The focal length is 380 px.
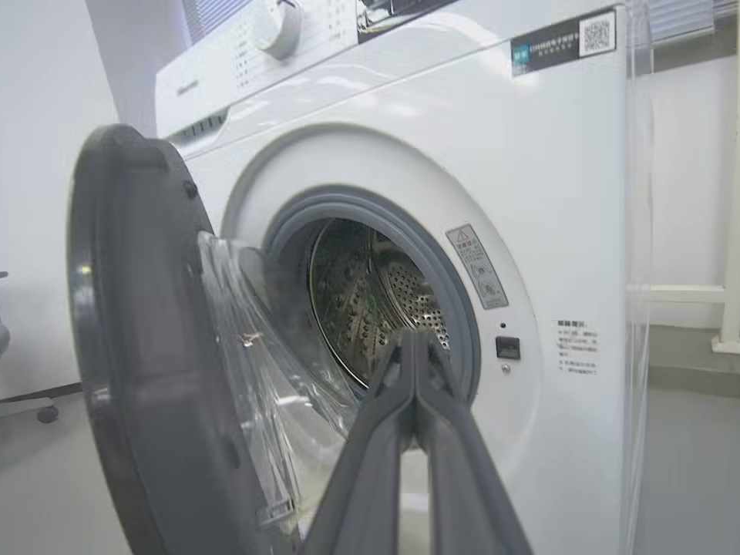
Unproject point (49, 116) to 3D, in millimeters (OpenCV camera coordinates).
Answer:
(-1094, -553, 1338)

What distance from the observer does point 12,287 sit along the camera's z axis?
1470mm

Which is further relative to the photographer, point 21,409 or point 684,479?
point 21,409

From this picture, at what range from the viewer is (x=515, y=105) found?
23.1cm

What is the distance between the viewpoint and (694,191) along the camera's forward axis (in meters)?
0.698

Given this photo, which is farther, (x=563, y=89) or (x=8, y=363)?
(x=8, y=363)

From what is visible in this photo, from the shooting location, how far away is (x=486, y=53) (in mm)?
232

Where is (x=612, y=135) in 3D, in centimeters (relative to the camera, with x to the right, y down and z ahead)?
(14.1, -8.3, 20.7)

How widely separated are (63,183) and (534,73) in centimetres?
168.4

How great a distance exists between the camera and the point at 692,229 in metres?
0.719

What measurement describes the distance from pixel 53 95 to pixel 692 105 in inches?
72.61

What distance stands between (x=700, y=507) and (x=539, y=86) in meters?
0.679

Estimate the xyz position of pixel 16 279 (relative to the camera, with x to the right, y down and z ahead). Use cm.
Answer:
(-130.3, 0.7, 146.3)

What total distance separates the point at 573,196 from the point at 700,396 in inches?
31.28

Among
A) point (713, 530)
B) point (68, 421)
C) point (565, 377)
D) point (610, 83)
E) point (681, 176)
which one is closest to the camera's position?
point (610, 83)

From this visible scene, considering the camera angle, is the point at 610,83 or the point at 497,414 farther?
the point at 497,414

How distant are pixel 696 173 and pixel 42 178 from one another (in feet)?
6.342

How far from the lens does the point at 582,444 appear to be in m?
0.287

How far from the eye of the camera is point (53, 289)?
150.0 centimetres

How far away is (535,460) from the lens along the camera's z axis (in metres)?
0.319

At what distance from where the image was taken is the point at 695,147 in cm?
67.5

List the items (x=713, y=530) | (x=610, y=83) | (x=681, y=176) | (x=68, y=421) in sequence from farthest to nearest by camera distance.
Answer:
(x=68, y=421), (x=681, y=176), (x=713, y=530), (x=610, y=83)

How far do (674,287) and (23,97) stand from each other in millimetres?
2013
